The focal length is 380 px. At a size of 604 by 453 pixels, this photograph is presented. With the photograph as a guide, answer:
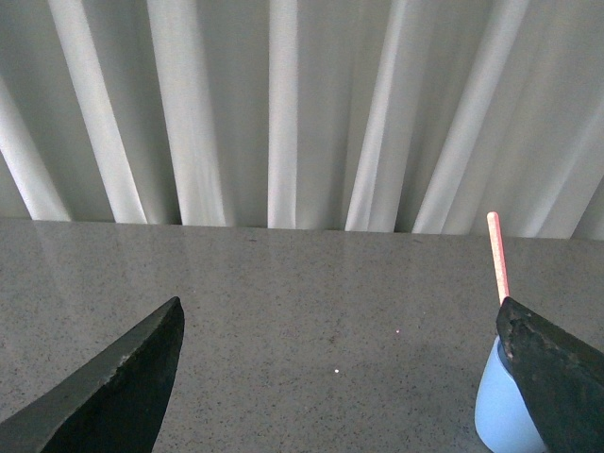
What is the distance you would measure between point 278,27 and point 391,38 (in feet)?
0.47

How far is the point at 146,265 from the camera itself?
575 millimetres

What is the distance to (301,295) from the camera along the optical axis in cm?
52.5

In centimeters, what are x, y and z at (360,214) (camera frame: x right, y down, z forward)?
(10.4, -3.0, 65.5)

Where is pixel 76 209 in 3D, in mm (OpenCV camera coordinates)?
(-417, -41, 696)

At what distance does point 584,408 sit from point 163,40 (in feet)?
1.85

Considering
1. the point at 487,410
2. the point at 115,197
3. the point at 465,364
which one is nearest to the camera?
the point at 487,410

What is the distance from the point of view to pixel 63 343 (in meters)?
0.45

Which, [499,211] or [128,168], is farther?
[499,211]

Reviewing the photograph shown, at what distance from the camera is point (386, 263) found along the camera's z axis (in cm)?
59.2

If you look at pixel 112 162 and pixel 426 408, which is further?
pixel 112 162

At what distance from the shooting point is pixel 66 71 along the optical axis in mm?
549

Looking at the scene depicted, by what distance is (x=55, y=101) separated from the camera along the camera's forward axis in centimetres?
58.5

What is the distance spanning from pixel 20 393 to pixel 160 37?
0.45 metres

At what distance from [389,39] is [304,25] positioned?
11.1cm

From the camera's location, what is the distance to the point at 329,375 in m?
0.42

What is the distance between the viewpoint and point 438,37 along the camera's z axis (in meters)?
0.50
